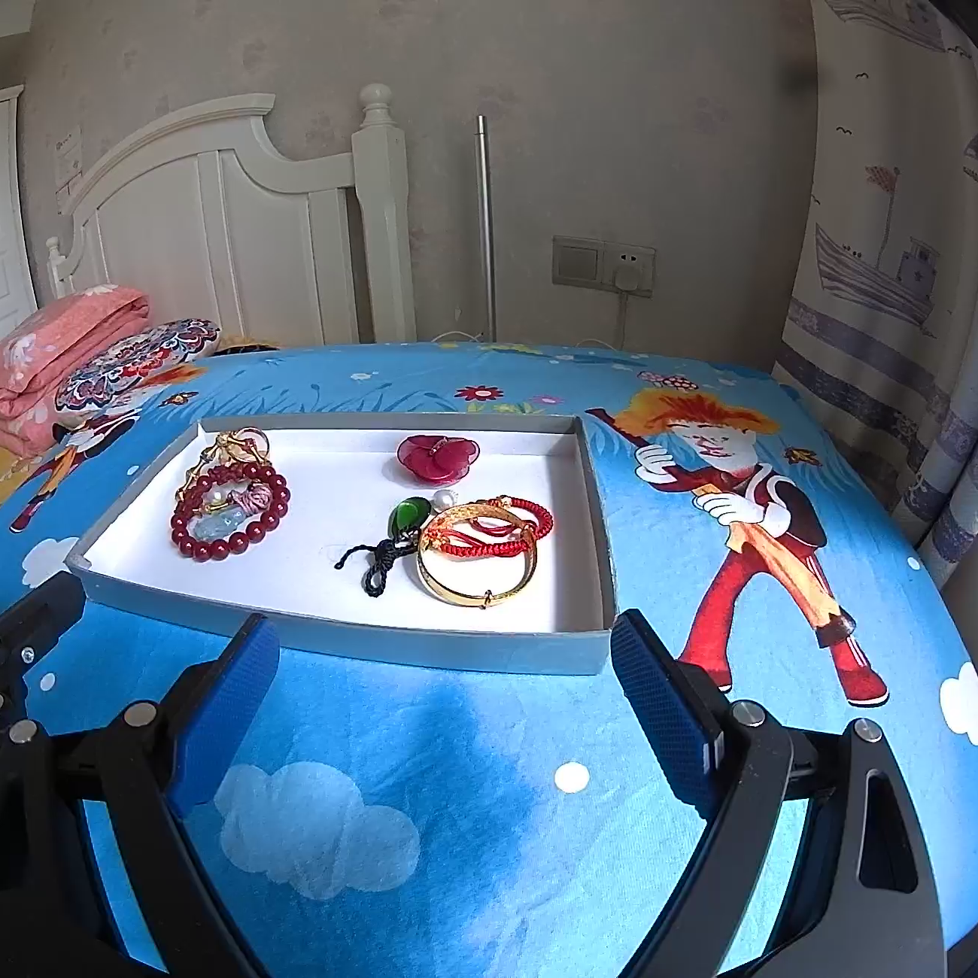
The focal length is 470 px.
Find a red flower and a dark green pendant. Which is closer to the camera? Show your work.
Red flower: at (466, 392), depth ≈ 40.1 cm
Dark green pendant: at (411, 514), depth ≈ 25.4 cm
Comparison: 25.4 < 40.1
Closer to the camera: dark green pendant
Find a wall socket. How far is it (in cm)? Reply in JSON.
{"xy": [587, 262], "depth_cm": 68.0}
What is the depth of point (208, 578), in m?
0.23
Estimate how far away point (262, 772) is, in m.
0.15
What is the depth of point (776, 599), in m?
0.20
